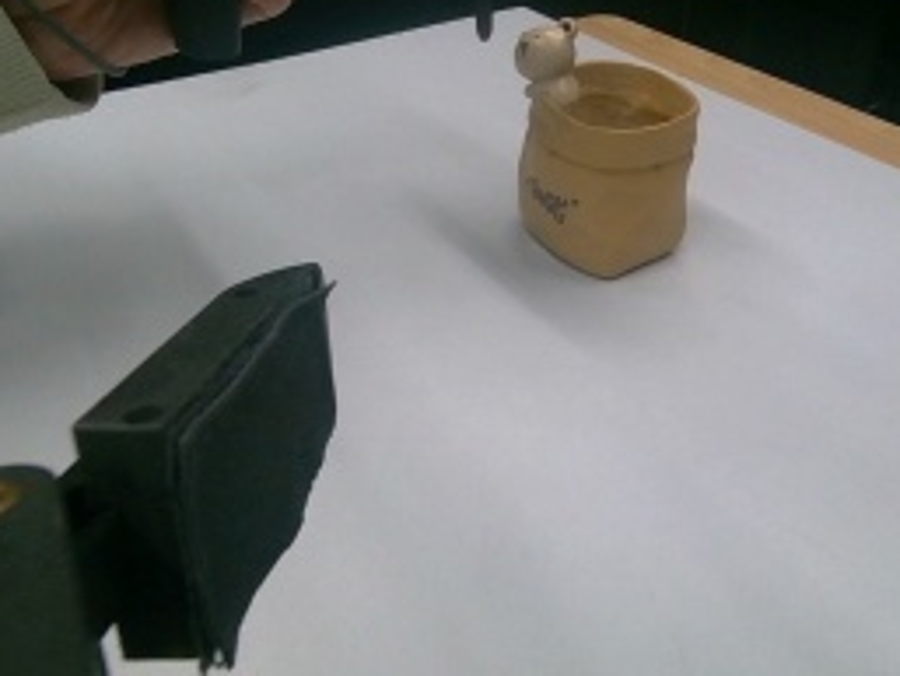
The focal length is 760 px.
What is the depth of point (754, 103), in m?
0.575
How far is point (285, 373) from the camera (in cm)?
7.9
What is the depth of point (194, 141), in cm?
45.3
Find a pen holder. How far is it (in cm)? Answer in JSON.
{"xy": [604, 176], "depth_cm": 32.2}
